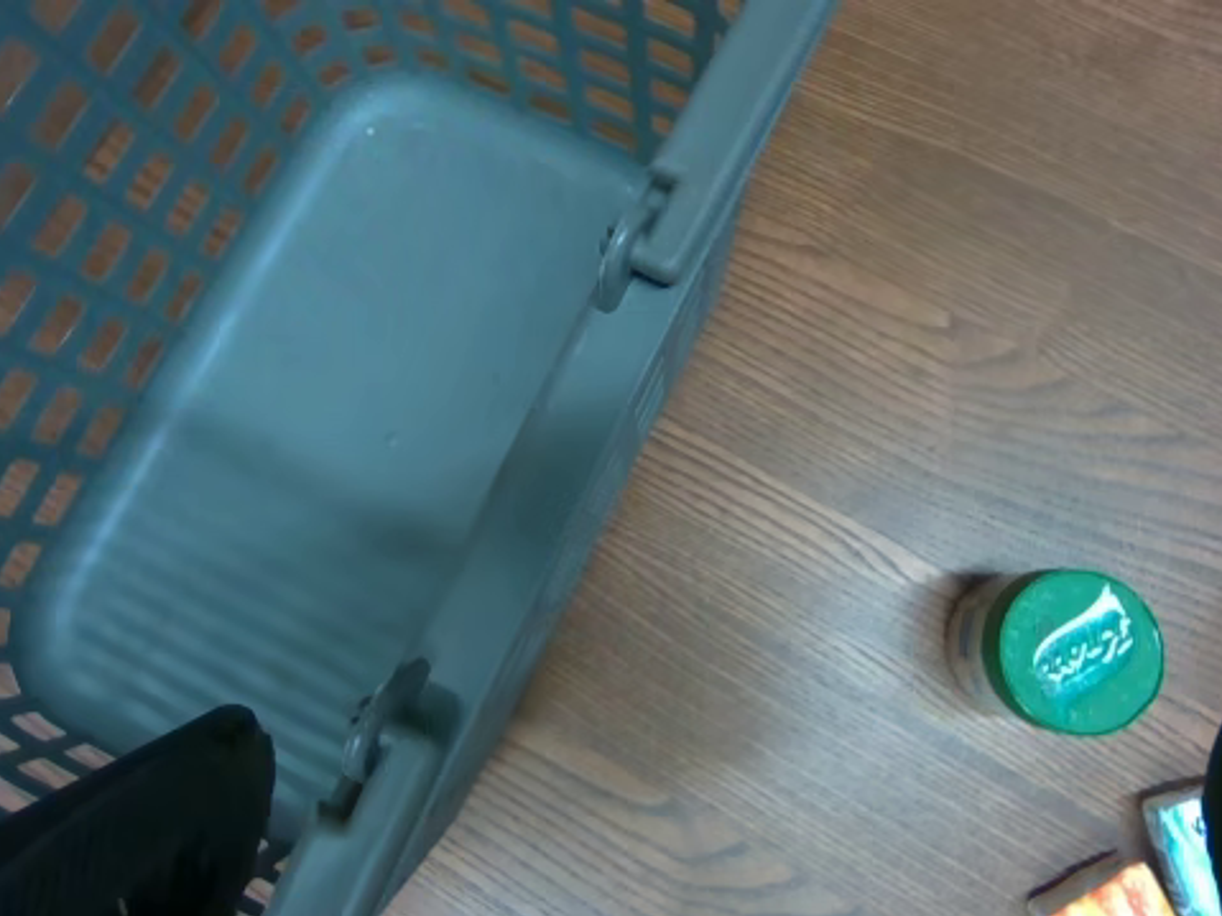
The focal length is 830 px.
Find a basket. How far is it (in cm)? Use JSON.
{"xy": [315, 238], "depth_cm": 44.2}
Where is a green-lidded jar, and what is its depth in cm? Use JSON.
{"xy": [1052, 628], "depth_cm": 32.6}
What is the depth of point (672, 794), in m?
0.400
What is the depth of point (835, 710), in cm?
40.5
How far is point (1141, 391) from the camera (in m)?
0.430
